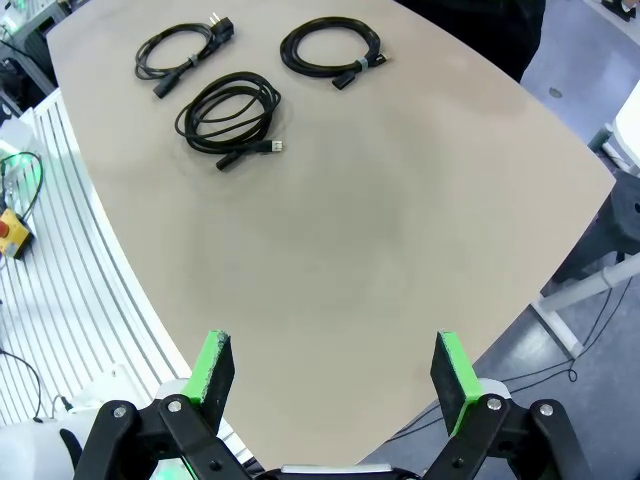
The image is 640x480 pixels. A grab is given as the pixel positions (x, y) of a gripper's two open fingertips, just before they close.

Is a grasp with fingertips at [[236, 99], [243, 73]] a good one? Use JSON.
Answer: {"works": true}

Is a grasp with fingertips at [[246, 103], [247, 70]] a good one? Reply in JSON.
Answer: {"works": true}

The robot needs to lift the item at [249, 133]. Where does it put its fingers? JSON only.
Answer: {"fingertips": [[239, 102], [274, 77]]}

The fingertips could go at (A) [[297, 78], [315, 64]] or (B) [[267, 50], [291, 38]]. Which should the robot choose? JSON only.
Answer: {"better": "A", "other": "finger_hits_object"}

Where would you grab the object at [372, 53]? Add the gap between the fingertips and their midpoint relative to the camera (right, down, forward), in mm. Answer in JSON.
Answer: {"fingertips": [[274, 54], [302, 51]], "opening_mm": 45, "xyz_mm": [-50, -301, 503]}

